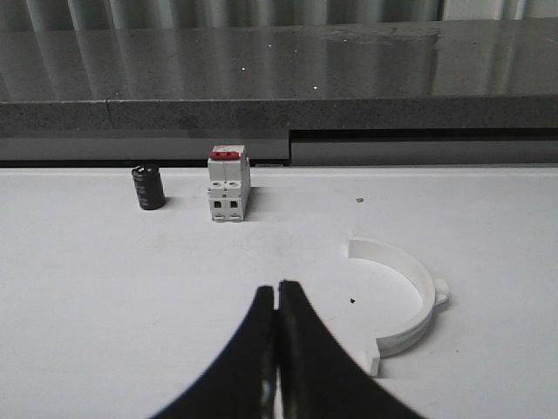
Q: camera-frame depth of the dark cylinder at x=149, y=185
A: 48.2 cm
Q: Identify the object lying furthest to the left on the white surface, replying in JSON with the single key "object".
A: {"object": "small black cylinder"}
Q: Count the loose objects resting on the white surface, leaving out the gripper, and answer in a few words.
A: Three objects
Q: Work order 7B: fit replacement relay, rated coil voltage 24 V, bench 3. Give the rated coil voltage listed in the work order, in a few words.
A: 24 V
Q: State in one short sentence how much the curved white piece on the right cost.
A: I can't tell its price from the photo.
